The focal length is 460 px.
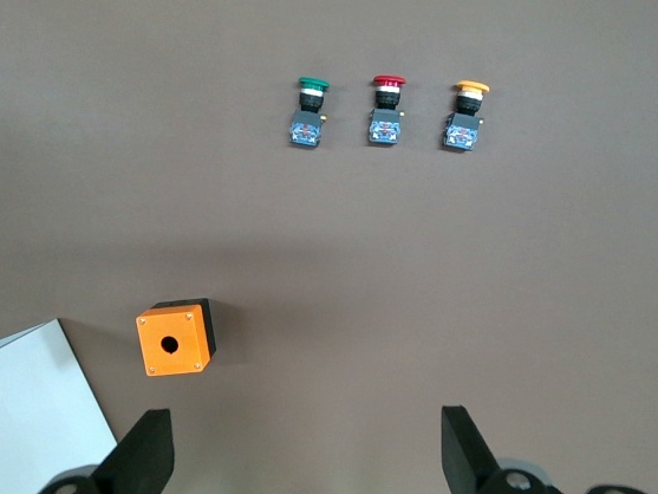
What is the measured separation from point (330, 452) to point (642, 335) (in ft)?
1.50

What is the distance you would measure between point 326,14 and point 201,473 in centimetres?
64.7

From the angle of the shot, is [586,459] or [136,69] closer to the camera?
[136,69]

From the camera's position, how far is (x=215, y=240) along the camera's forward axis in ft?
1.98

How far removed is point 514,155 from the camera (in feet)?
1.87

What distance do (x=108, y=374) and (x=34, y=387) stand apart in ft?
0.35

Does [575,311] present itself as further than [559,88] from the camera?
Yes

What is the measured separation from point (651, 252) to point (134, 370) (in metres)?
0.71

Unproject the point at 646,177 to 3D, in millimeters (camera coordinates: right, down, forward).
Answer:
(403, -88, 568)

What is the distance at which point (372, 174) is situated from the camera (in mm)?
582

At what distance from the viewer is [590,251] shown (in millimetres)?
587

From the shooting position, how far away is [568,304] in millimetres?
600

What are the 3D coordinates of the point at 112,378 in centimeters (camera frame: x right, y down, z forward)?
(-30.3, 18.5, 64.2)

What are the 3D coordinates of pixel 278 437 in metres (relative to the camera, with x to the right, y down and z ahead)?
(-0.072, 0.272, 0.649)

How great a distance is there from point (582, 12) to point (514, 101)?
127 mm

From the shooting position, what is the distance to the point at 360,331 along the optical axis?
24.30 inches

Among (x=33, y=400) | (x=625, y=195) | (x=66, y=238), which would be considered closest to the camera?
(x=33, y=400)

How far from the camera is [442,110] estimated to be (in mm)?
566

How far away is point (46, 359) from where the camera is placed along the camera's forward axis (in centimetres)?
57.9

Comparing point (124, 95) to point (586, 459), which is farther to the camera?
point (586, 459)

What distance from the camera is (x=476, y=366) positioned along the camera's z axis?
619 millimetres

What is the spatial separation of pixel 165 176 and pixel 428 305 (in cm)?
38.2

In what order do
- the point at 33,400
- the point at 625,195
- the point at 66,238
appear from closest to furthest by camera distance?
1. the point at 33,400
2. the point at 625,195
3. the point at 66,238
